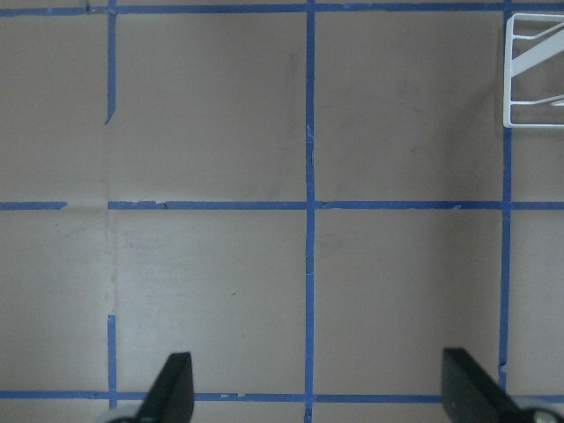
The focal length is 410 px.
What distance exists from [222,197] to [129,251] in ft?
0.440

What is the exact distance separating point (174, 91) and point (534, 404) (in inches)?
23.21

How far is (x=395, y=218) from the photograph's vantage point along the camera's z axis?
0.498 metres

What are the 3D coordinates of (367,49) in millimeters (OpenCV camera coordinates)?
(98, -193, 492)

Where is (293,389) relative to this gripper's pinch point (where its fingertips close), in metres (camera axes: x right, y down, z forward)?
(-0.002, 0.165, 0.347)

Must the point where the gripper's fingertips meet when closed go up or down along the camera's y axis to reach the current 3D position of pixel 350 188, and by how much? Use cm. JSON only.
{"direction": "up", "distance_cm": 8.6}

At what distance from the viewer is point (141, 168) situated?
19.73 inches

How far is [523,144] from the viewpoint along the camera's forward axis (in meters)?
0.493

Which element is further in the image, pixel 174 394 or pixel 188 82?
pixel 188 82

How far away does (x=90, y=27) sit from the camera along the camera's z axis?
49.7 cm

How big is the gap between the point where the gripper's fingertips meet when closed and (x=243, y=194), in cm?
35.5

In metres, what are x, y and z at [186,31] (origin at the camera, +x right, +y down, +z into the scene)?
(-0.122, -0.216, 0.495)

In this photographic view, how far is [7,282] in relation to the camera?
20.00 inches

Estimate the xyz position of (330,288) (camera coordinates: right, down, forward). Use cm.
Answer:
(5.3, 9.8, 50.2)

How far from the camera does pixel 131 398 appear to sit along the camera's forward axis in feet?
1.672

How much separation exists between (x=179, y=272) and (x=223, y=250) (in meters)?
0.061

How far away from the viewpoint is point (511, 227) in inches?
19.54

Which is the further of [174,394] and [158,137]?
[158,137]

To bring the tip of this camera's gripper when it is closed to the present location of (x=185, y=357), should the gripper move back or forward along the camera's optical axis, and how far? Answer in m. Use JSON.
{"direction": "back", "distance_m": 0.021}

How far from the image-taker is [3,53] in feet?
1.639

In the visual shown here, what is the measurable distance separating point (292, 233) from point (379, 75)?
0.718ft

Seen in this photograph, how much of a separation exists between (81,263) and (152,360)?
15.1cm

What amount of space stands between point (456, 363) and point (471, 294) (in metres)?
0.408

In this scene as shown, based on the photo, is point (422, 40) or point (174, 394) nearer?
point (174, 394)

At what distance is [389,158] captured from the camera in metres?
0.496
